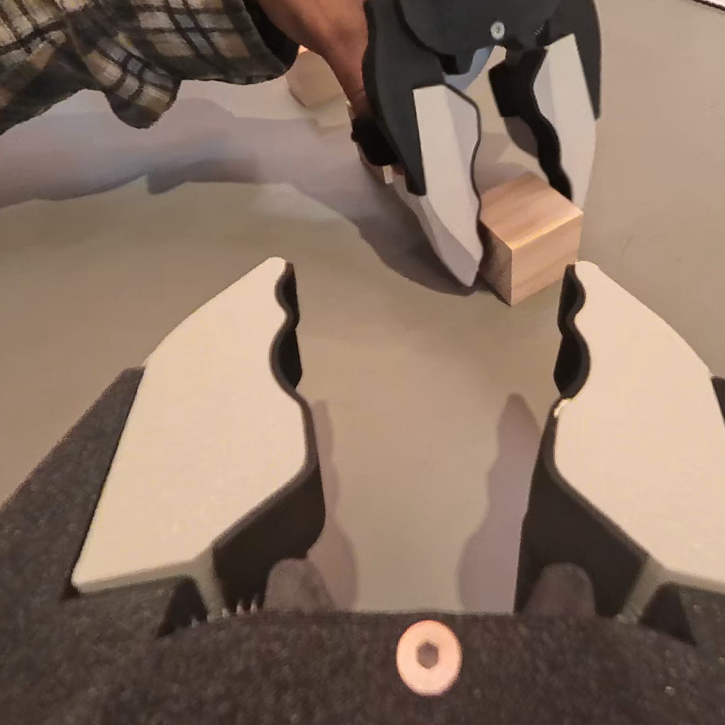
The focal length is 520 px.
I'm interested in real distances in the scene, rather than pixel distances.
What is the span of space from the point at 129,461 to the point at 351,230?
0.751 ft

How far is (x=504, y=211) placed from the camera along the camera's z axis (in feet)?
0.717

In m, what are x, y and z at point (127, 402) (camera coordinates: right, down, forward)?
(-0.036, 0.005, 0.089)

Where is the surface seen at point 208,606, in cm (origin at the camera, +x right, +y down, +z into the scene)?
(-1.8, 2.9, 7.0)

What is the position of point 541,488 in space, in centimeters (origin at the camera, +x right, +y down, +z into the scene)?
(2.7, 1.8, 7.5)

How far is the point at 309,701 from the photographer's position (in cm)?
5.1

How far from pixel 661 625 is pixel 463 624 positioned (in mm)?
27

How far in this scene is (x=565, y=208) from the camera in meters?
0.212

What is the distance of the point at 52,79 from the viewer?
10.88 inches

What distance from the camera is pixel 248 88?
40.3 centimetres

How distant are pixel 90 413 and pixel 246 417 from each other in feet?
0.079

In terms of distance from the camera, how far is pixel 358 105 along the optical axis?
0.697ft

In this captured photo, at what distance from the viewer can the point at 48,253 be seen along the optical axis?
331mm

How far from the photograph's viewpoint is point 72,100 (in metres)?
0.440

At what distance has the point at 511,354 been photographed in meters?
0.224
